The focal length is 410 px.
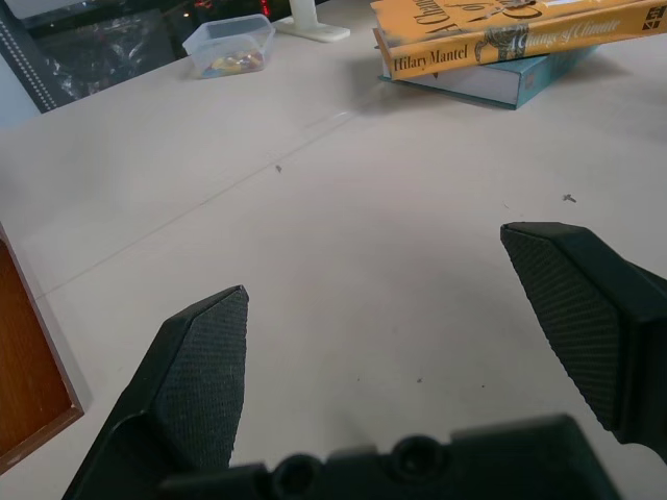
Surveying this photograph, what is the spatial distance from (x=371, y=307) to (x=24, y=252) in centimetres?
27.2

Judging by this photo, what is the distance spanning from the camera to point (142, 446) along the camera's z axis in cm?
6.1

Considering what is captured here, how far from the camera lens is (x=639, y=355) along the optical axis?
2.38 inches

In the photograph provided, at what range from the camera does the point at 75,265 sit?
28.8 centimetres

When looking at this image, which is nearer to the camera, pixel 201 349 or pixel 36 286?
pixel 201 349

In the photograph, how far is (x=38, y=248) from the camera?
0.31 meters

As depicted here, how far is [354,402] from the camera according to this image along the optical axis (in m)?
0.17

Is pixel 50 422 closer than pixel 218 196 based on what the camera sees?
Yes

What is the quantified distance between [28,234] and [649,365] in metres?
0.39

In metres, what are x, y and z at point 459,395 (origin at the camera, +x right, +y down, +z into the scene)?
(0.049, 0.057, 0.165)

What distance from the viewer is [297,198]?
0.30 metres

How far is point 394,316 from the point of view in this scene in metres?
0.20

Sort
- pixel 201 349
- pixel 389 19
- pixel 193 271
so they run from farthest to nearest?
pixel 389 19, pixel 193 271, pixel 201 349

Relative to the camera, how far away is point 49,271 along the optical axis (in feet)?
0.94

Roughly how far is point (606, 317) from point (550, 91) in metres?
0.38

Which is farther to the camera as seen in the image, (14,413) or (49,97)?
(49,97)

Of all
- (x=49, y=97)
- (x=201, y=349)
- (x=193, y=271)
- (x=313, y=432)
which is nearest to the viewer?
(x=201, y=349)

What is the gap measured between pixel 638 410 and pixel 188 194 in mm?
329

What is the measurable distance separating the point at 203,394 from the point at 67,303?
0.771 feet

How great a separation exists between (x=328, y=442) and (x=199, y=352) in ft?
0.34

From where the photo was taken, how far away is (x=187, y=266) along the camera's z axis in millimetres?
268

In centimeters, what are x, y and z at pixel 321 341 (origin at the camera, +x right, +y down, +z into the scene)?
(-0.7, 4.2, 19.8)

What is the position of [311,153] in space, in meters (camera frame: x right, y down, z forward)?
(-0.021, -0.083, 0.344)
